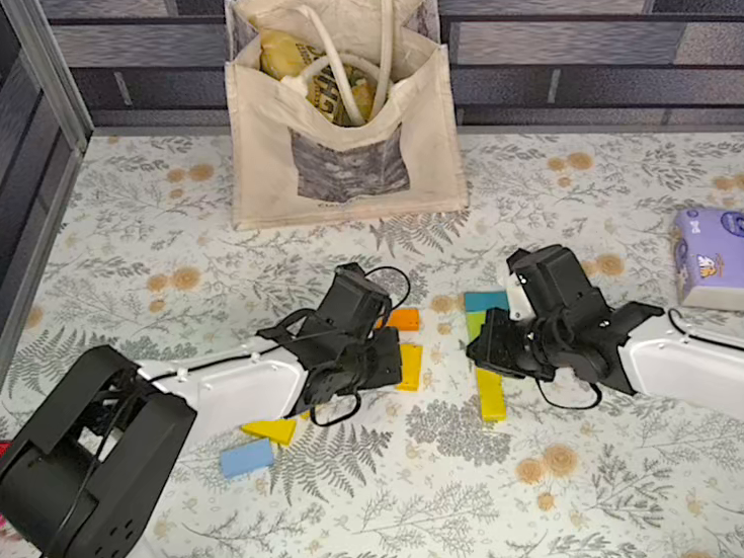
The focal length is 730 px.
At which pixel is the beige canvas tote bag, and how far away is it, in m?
(340, 85), 0.975 m
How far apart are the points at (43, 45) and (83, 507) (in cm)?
83.2
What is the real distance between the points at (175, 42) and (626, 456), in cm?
86.9
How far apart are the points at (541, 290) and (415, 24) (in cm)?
42.1
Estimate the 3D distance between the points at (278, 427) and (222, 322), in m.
0.177
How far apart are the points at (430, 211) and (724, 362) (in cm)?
59.8
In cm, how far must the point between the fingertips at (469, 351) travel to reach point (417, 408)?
9.8
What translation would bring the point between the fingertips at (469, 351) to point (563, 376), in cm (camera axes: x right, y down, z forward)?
12.7, 4.0, 4.1
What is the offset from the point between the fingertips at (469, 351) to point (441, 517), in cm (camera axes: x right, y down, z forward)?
-3.9, 17.5, -7.3
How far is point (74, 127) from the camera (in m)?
1.238
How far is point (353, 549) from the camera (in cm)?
82.4
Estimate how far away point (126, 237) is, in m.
1.100
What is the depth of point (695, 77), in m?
1.207
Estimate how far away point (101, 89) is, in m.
1.210
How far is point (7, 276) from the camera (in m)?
1.065
